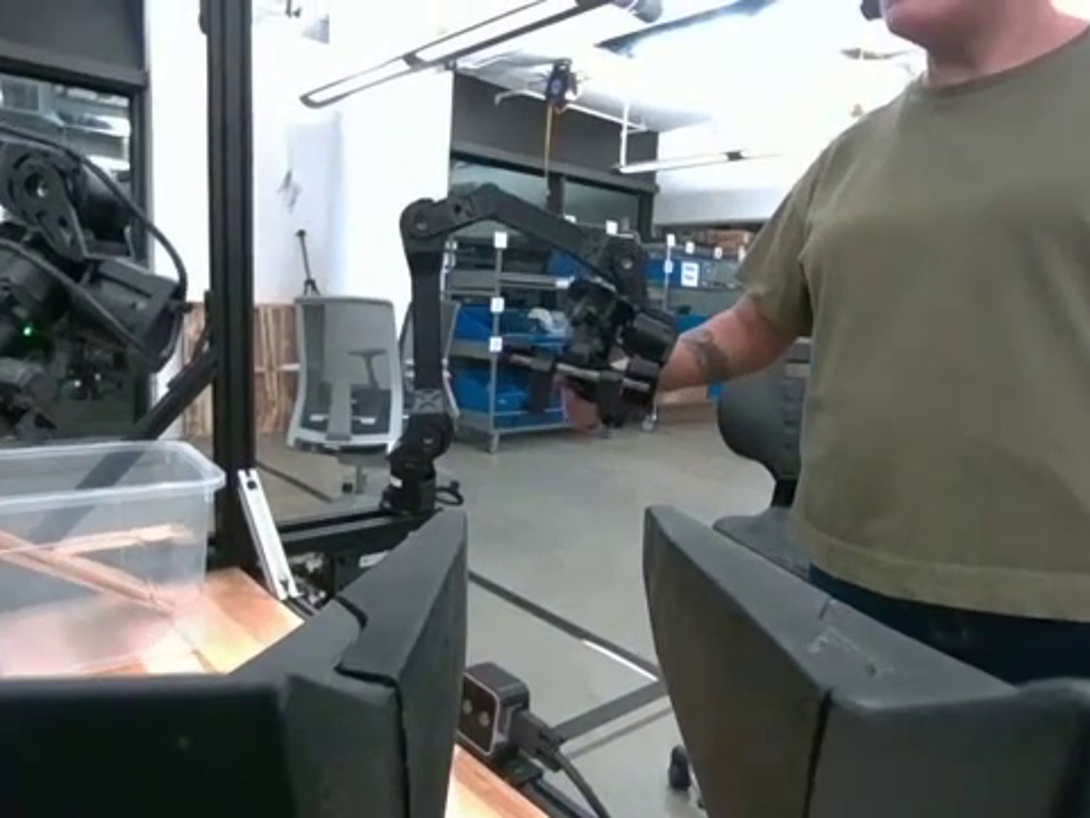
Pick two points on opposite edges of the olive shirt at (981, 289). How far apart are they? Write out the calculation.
True size: about 43.6 cm
Edge pixels: (981, 80), (981, 610)
Apparent size = 610 - 80 = 530 px
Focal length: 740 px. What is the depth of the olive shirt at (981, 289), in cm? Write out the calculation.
Distance from the camera = focal length * true size / apparent size = 740 * 43.6 / 530 = 60.9 cm
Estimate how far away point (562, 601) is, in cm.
290.1
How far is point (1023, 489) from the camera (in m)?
0.567
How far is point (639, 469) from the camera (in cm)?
507.3
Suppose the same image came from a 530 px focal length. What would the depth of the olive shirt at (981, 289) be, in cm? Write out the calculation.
Distance from the camera = focal length * true size / apparent size = 530 * 43.6 / 530 = 43.6 cm
